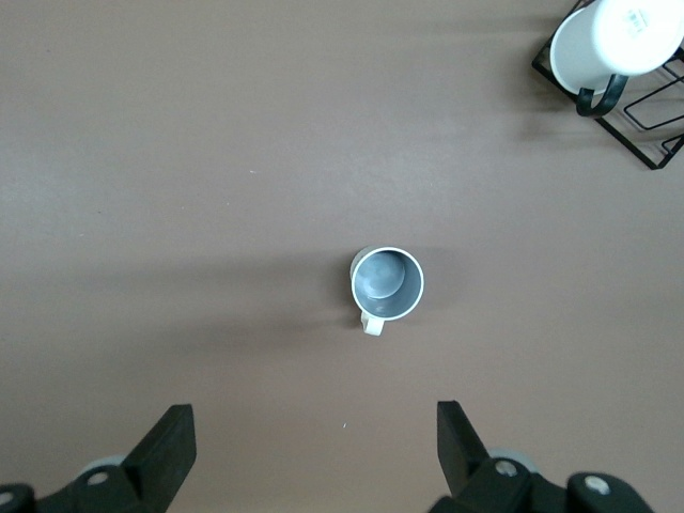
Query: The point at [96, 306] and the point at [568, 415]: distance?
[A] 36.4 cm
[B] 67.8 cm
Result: B
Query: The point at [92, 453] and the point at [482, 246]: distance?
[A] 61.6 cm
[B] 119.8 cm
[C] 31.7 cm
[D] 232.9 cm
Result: A
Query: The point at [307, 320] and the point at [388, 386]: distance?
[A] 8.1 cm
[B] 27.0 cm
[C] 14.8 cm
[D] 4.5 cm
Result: C
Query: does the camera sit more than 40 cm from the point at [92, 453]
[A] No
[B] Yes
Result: B
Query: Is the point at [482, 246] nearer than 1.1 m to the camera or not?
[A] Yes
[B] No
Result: A
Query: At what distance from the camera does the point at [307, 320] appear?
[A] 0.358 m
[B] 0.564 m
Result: B
